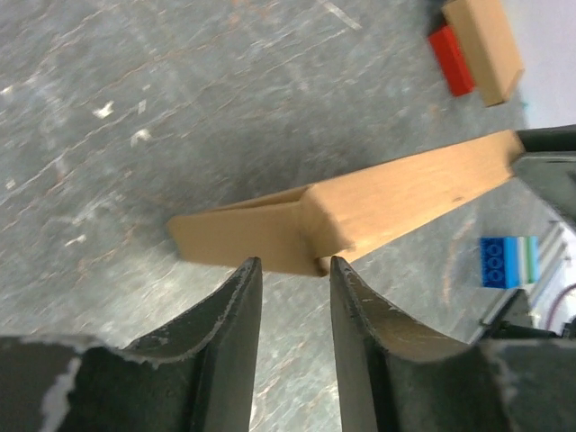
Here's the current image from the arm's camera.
With respect to the blue block located at (499, 247), the fingertips show up on the left side of the frame.
The blue block located at (499, 247), compared to the small cardboard box located at (339, 216), appears on the right side in the image.
toward the blue block located at (499, 247), the camera-relative depth direction for the small cardboard box located at (339, 216): farther
In the frame, the small cardboard box located at (339, 216) relative to the red block located at (443, 40) is on the left.
The small cardboard box located at (339, 216) is the target; the vertical direction the red block located at (443, 40) needs to travel in the image is down.
Vertical direction of the blue block located at (499, 247) from the red block located at (443, 40) in the frame: down
